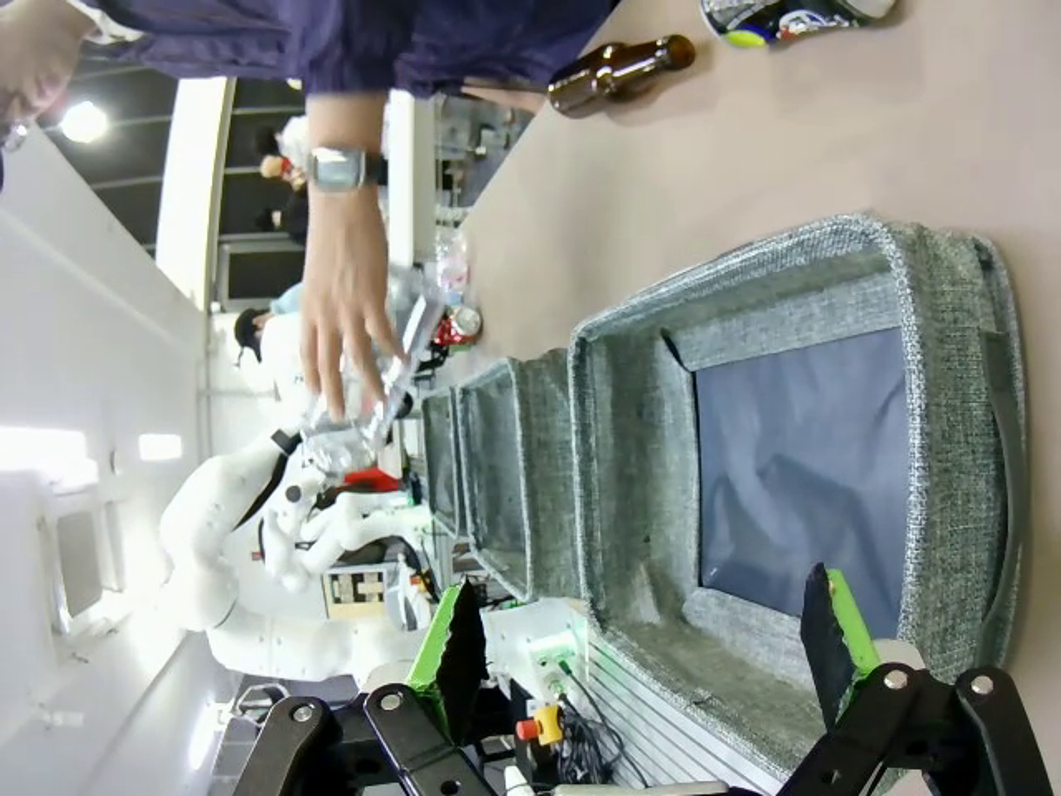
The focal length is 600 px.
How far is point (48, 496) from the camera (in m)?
2.269
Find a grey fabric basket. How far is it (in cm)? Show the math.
Pixel: (539, 538)
Opposite edges: (509, 360), (525, 601)
Apparent span = √((525 - 509)² + (601 - 360)²) = 242 px
Actual span ≈ 21.8 cm
Distance = focal length × actual span / apparent span = 600 × 21.8 / 242 = 54.0 cm
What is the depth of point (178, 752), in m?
3.177
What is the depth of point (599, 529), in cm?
42.0
